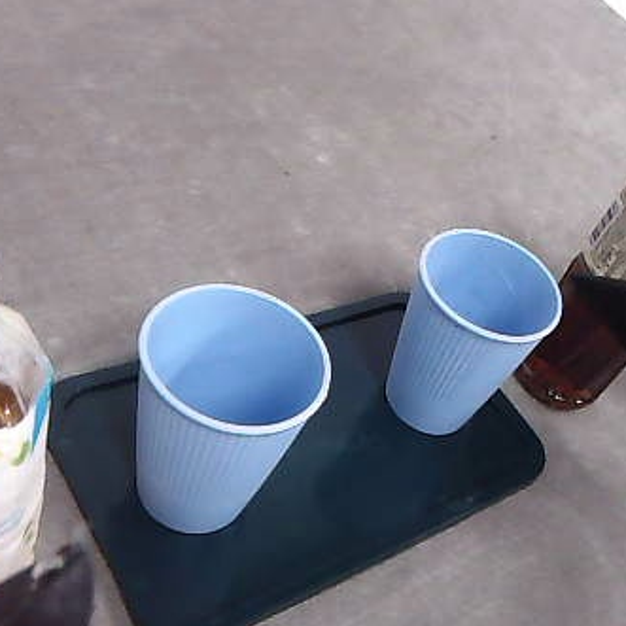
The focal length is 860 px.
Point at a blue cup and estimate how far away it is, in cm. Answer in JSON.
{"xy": [235, 365], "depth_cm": 42.4}
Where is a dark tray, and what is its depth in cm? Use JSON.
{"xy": [365, 486], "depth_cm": 48.8}
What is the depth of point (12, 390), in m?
0.254
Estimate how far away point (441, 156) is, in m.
0.743
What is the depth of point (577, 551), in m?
0.516
